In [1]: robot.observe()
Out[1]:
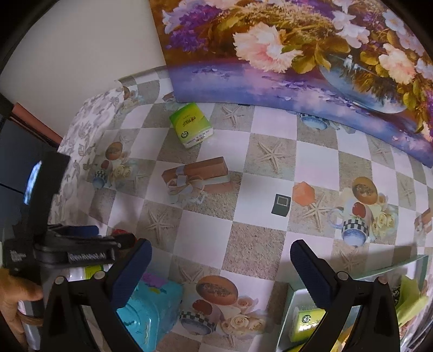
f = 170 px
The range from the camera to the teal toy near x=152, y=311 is 11 cm.
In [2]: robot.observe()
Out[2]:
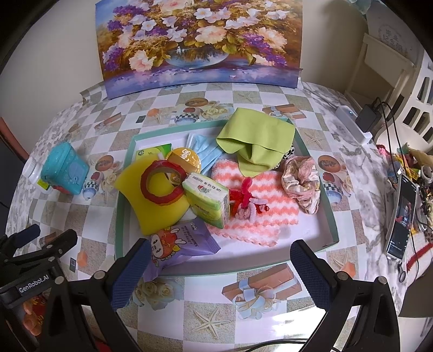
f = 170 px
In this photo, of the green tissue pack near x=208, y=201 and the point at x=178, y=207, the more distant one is the point at x=178, y=207.
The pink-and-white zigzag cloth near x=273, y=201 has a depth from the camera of 21 cm.
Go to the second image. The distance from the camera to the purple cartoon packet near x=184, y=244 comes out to 17 cm.
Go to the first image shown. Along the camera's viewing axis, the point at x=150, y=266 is 20 cm out.
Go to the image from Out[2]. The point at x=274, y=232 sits 20 cm from the camera.
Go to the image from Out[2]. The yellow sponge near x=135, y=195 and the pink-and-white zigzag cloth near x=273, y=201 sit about 18 cm from each other.
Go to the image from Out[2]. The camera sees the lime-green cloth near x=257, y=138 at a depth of 20 cm.
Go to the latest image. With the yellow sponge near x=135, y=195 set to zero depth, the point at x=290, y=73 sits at 15 cm.
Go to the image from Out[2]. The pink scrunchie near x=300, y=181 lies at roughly 21 cm from the camera.
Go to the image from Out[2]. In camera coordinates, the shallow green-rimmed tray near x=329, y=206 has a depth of 19 cm.
